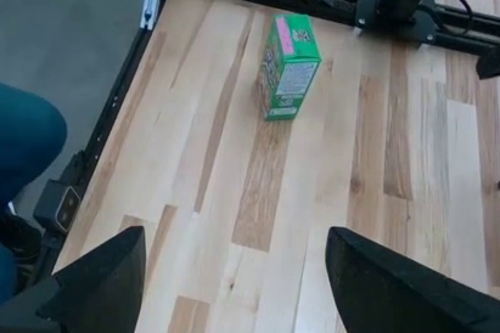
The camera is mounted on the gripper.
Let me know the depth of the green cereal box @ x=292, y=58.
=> roughly 17.4in
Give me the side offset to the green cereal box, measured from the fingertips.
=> right 3.6in
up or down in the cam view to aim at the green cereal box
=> up
